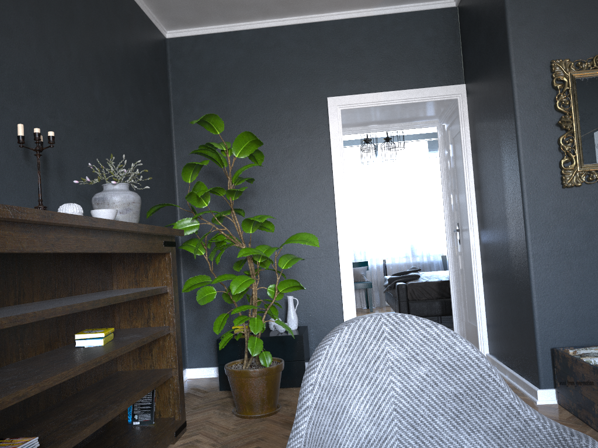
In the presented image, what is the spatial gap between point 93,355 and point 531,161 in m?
2.62

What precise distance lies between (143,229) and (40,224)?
763mm

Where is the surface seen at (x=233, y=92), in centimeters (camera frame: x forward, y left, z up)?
(446, 56, 121)

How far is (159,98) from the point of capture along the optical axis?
424 centimetres

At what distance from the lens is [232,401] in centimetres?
355

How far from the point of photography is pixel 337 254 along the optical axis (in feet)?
14.2

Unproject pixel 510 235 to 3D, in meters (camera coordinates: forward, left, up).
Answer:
(3.40, -1.39, -0.02)

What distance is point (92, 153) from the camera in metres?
3.01

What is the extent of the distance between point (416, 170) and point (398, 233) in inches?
44.3

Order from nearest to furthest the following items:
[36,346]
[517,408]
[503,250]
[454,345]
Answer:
1. [517,408]
2. [454,345]
3. [36,346]
4. [503,250]

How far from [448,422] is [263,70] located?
3.79 metres

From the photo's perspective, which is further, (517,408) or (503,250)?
(503,250)

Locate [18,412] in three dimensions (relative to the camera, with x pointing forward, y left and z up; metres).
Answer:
(2.11, 1.14, -0.74)

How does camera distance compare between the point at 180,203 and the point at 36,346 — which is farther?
the point at 180,203

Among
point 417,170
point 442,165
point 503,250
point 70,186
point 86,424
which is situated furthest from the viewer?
point 417,170

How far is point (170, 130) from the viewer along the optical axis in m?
4.45

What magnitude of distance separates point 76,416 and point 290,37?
11.3ft

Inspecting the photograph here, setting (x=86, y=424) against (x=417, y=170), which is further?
(x=417, y=170)

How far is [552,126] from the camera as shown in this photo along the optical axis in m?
3.11

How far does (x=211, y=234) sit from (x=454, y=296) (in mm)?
2468

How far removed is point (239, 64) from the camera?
447 centimetres

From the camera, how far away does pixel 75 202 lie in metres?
2.77

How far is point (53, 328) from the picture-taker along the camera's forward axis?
240cm
